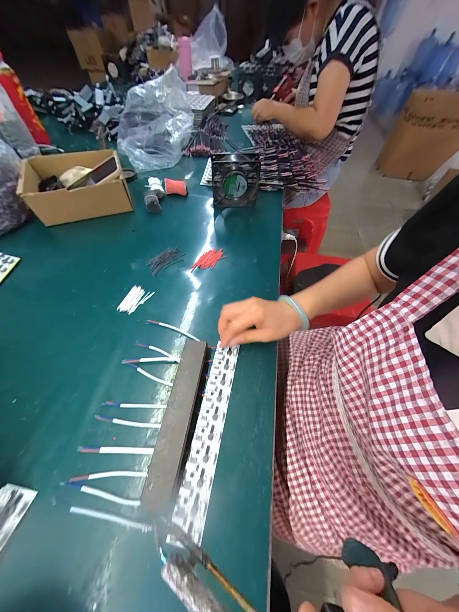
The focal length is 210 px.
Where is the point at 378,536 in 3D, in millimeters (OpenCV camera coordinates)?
(198, 307, 275)

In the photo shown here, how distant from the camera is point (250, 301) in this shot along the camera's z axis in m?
0.32

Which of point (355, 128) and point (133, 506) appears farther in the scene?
point (355, 128)

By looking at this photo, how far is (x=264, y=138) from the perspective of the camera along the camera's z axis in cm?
87.7

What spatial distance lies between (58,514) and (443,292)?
45.9cm

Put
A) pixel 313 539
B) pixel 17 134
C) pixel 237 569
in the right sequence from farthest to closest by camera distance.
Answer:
pixel 17 134
pixel 313 539
pixel 237 569

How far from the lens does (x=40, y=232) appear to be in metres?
0.52

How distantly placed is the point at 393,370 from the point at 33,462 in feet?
1.43

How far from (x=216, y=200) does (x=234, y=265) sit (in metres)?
0.23

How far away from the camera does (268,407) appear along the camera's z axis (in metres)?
0.31

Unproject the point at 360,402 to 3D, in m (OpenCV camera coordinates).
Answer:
(0.161, 0.118, 0.254)

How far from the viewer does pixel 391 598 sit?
16.6cm

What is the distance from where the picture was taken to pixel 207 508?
24.0 cm

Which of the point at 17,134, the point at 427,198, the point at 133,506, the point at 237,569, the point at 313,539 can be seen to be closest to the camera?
the point at 237,569

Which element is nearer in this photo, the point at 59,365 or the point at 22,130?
the point at 59,365

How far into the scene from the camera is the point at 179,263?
466mm

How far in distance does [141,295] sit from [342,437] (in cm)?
42.0

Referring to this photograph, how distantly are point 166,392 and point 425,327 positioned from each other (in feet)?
1.05

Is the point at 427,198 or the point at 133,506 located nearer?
the point at 133,506

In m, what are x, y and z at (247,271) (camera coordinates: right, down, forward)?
(0.041, -0.078, 0.464)

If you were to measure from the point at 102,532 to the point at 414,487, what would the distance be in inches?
12.53

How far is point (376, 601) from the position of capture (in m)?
0.14

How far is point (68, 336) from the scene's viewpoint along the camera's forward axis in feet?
1.20
